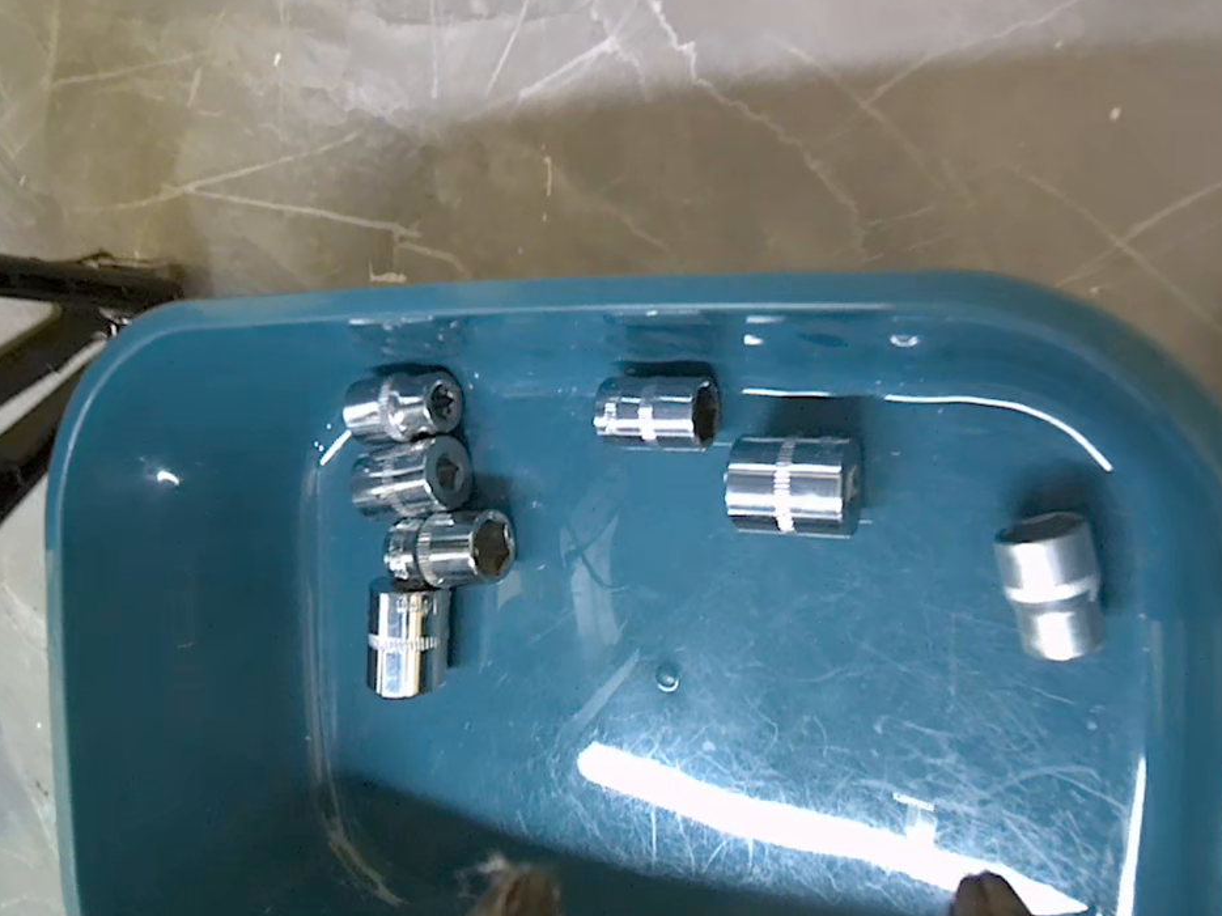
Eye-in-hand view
### If we cropped this photo down to only its left half, would the short socket at (1043, 552) still be in it?
a. yes b. no
b

### Which way, left or right, would the chrome socket at (790, 482) travel in the picture if someone kicked it straight at the short socket at (1043, 552)?
a. left b. right
b

